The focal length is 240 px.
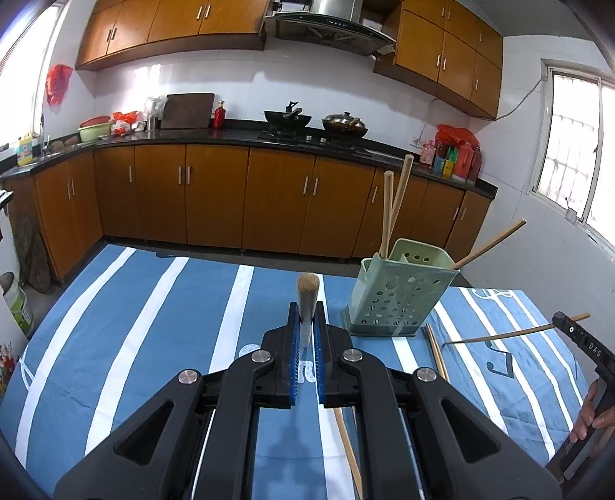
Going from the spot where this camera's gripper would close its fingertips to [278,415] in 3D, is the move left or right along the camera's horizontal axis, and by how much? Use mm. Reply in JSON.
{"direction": "left", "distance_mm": 31}

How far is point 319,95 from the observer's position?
5.123 feet

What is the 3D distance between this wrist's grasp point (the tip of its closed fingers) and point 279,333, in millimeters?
38

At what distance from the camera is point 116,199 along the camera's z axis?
3.955 feet

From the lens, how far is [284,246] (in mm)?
1578

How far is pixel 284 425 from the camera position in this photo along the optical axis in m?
0.206

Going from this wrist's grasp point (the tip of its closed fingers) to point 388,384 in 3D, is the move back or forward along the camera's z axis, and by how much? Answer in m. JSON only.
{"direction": "back", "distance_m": 0.072}

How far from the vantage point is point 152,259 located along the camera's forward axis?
0.393 m

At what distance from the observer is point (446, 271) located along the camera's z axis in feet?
0.916

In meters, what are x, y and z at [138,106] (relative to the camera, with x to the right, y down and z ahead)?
(-1.419, -1.212, 1.351)

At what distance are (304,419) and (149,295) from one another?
294 millimetres

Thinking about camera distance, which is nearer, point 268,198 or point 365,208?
point 268,198

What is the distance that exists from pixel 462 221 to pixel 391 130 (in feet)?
3.164

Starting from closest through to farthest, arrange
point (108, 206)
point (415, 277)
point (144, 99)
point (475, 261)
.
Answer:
1. point (415, 277)
2. point (108, 206)
3. point (144, 99)
4. point (475, 261)

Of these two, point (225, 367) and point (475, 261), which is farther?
point (475, 261)

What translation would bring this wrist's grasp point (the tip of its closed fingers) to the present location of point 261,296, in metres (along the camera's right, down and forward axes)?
(-0.075, 0.042, 0.251)

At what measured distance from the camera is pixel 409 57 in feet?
3.717

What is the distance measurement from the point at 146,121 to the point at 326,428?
2127 mm

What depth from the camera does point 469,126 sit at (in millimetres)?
1735

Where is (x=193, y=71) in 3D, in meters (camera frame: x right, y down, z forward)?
(-0.887, -1.402, 1.314)

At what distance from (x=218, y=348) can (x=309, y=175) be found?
1209 mm

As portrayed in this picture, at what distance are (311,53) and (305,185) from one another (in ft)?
3.727

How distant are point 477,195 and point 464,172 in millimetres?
235

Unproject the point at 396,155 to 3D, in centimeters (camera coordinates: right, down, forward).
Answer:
(78.8, -82.3, 186.7)

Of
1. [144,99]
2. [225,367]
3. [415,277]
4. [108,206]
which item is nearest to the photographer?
[225,367]

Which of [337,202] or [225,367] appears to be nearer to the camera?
[225,367]

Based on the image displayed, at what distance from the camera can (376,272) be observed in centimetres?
28.1
